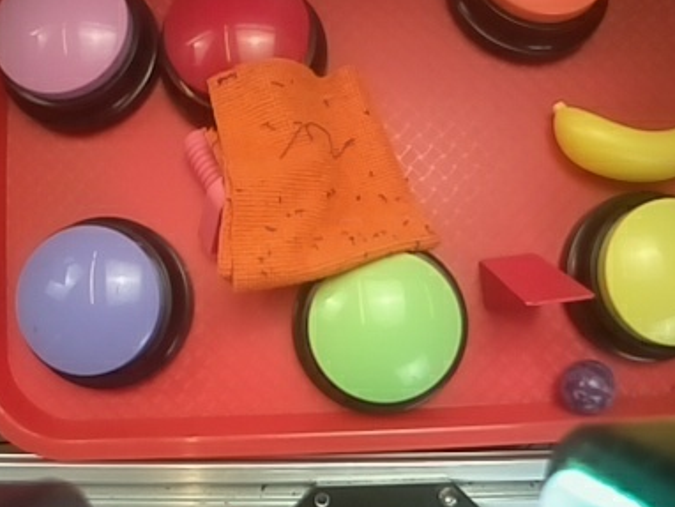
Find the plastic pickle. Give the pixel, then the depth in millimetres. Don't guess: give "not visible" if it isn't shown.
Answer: not visible
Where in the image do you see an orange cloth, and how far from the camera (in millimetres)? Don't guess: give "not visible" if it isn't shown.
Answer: (x=317, y=172), 265 millimeters
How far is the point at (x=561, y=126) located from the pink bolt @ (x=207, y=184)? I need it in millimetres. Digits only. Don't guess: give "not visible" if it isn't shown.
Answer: 181
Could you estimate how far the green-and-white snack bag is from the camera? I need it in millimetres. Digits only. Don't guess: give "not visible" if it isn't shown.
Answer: not visible
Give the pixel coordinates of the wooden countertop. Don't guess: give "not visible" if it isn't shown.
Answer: not visible
